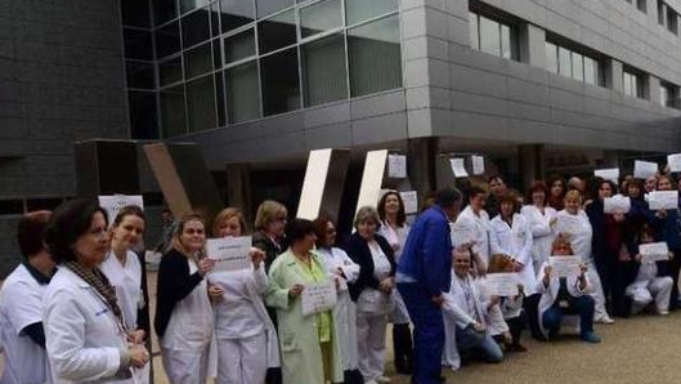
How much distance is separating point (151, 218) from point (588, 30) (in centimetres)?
1687

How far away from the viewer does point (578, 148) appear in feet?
88.5

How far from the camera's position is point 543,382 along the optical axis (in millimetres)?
6214

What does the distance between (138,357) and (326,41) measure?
1702cm

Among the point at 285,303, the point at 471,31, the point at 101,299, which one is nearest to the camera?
the point at 101,299

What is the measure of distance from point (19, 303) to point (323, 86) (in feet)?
54.0

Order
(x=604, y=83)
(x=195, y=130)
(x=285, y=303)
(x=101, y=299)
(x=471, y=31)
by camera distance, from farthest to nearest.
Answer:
(x=604, y=83)
(x=195, y=130)
(x=471, y=31)
(x=285, y=303)
(x=101, y=299)

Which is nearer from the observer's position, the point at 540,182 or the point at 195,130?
the point at 540,182

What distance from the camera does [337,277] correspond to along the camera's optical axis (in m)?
5.98

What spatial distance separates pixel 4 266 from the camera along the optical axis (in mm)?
20794

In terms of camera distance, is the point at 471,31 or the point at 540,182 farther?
the point at 471,31

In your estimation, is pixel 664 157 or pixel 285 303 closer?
pixel 285 303

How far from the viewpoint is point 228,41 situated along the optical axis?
73.2 feet

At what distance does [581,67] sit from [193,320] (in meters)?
24.3

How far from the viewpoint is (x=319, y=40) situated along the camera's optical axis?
19.5m

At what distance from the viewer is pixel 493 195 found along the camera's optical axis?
8.66 meters

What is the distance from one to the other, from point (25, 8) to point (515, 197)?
1860 centimetres

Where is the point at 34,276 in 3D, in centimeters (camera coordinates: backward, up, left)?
(-374, -45, 162)

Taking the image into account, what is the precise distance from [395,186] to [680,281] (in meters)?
5.18

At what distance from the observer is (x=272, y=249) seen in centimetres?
580

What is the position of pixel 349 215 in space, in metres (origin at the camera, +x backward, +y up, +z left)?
(-8.73, -0.30, -0.11)

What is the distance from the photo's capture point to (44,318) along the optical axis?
298 centimetres

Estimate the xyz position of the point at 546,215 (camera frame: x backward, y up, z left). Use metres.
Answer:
(-8.77, -0.30, -2.56)
